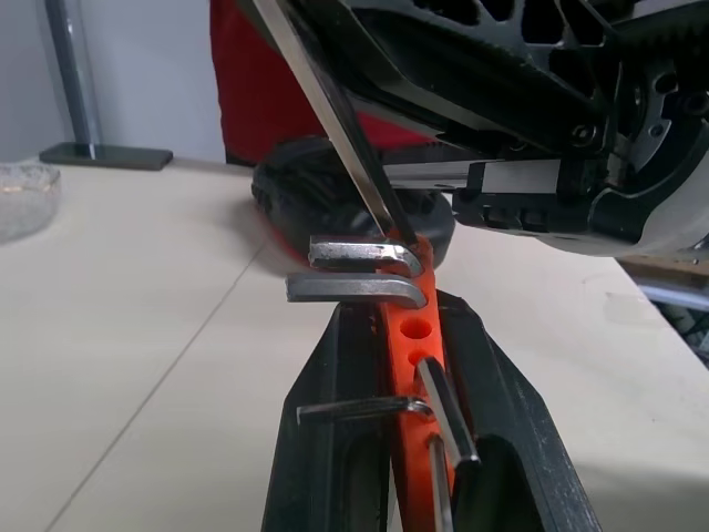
The holder @ <410, 366> lies at roughly 6.6 cm from the camera.
The picture puts point <317, 23> at a depth of 6.2 cm.
Point <599, 307> and the holder @ <410, 366> are 40.4 cm apart.
